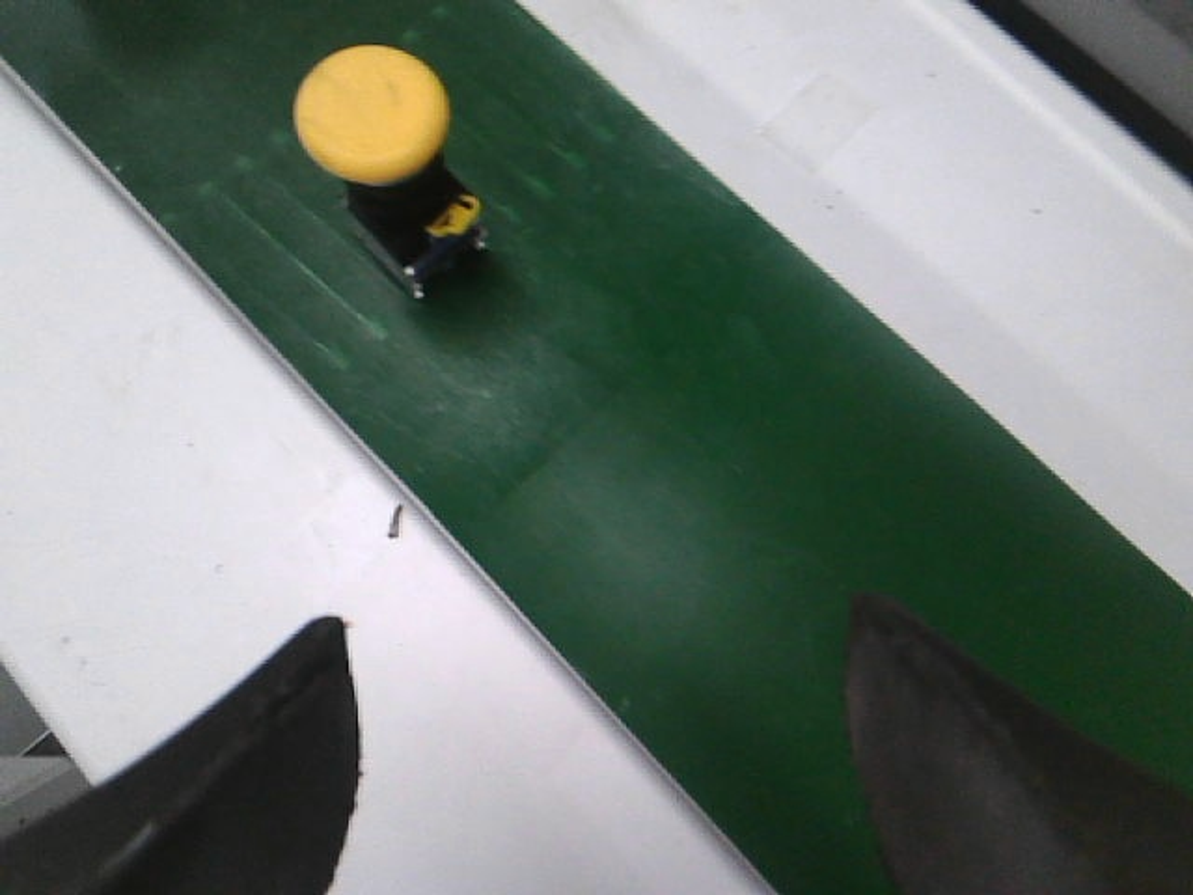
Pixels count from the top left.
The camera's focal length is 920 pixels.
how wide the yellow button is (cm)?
3.8 centimetres
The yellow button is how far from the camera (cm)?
23.0 centimetres
